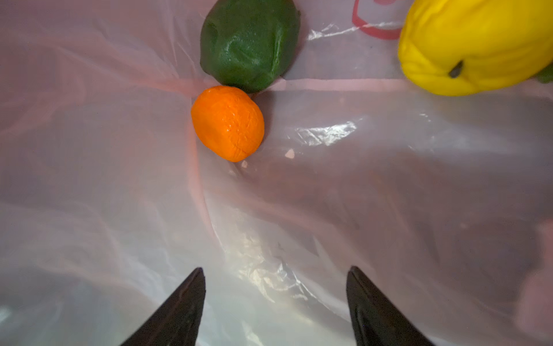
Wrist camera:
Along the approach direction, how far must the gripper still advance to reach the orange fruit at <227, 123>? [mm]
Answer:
approximately 85mm
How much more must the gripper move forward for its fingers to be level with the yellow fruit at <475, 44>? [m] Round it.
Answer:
approximately 0.04m
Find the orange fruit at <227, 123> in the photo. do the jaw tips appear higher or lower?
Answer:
lower
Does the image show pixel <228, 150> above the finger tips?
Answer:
yes
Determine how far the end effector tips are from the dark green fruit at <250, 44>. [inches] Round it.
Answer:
approximately 6in
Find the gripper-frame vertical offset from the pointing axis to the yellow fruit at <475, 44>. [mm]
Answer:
up 95mm
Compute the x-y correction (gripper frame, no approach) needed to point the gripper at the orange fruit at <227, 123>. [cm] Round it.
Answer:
left 3cm, up 5cm
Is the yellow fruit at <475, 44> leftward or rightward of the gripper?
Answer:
right
